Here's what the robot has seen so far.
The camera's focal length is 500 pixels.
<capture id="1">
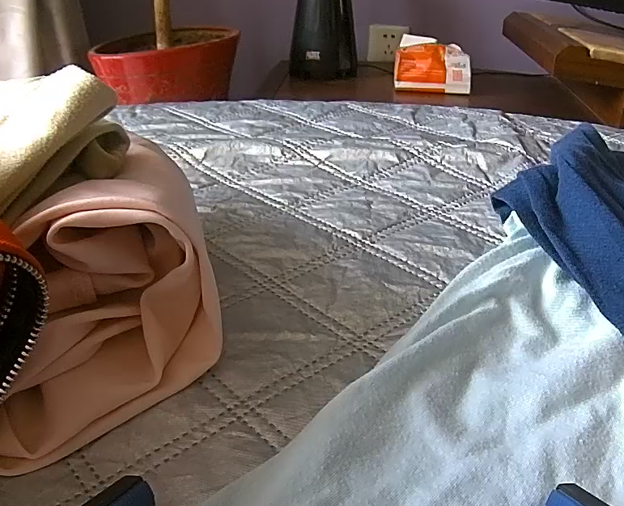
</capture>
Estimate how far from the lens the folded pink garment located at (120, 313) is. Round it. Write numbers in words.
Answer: sixteen centimetres
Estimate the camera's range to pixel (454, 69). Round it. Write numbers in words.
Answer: ninety-two centimetres
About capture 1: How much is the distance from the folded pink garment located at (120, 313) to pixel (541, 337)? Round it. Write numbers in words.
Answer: thirteen centimetres
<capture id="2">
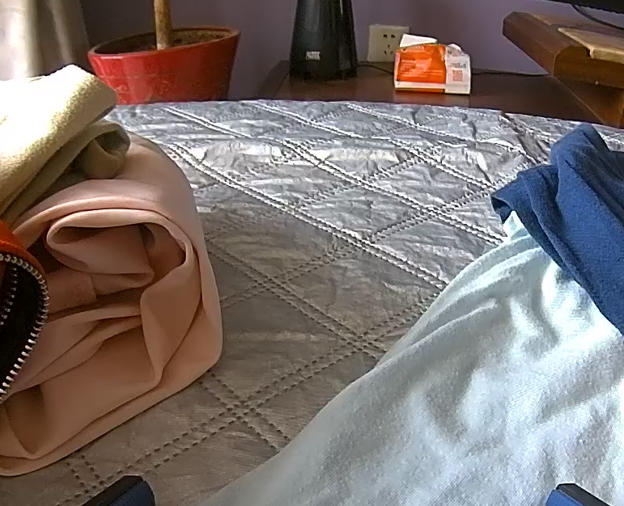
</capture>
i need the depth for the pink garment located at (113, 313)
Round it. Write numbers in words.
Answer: sixteen centimetres
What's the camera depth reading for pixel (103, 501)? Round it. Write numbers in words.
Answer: ten centimetres
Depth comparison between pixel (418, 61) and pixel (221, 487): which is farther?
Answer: pixel (418, 61)
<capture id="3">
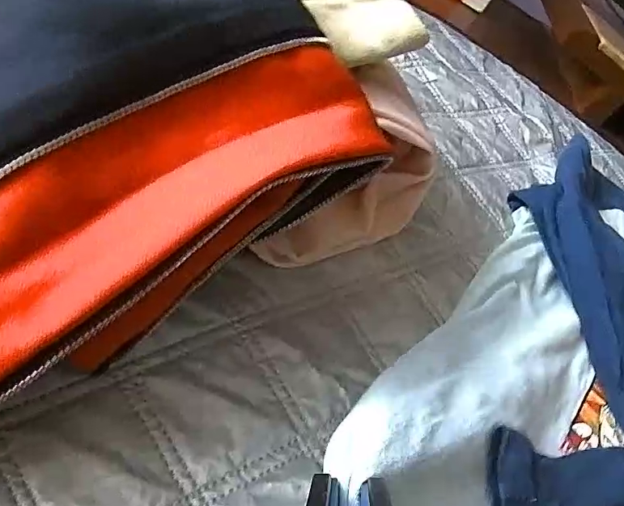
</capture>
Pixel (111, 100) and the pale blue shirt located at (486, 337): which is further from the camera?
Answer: the pale blue shirt located at (486, 337)
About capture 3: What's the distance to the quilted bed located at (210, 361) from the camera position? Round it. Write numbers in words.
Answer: nineteen centimetres
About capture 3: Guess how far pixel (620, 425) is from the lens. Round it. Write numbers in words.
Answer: twenty-six centimetres
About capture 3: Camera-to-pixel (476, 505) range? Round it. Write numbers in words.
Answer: nineteen centimetres
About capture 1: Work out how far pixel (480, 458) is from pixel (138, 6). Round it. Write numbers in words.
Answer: one hundred twenty-five centimetres
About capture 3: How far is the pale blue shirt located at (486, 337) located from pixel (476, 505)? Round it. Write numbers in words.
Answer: nine centimetres
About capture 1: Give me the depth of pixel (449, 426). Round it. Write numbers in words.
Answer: fourteen centimetres
